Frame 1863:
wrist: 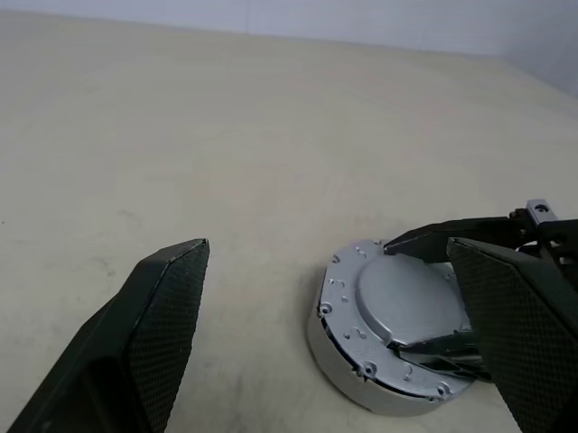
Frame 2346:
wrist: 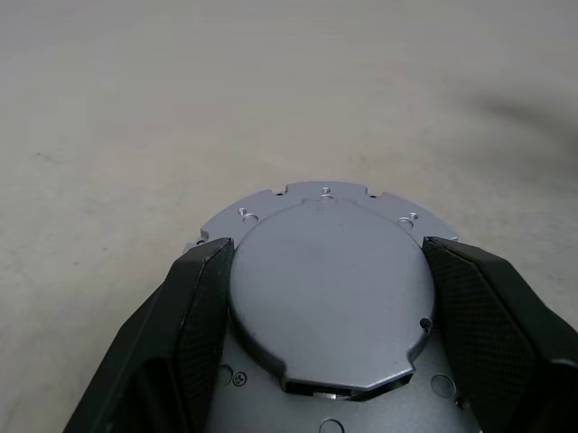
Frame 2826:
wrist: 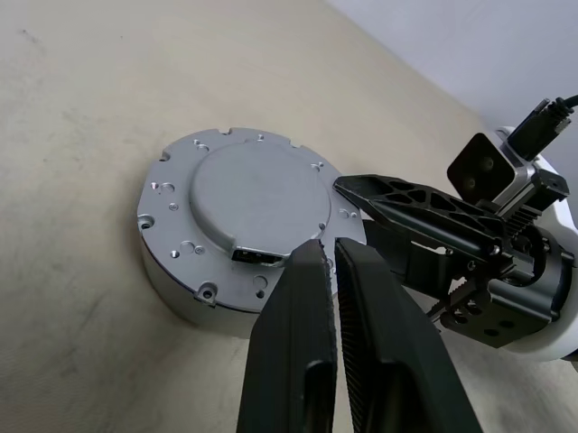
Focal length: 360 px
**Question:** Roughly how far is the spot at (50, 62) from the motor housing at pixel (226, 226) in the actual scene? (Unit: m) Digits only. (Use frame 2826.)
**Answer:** 0.158

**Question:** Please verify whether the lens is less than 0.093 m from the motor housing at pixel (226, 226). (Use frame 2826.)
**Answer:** No.

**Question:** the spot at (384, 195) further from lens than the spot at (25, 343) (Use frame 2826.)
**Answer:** Yes.

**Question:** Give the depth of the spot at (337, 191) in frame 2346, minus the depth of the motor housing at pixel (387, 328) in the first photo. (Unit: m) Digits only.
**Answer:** -0.052

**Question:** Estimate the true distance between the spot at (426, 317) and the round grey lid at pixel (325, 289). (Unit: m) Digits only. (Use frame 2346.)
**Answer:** 0.023

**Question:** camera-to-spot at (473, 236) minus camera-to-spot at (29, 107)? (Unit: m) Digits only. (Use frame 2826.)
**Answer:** -0.027

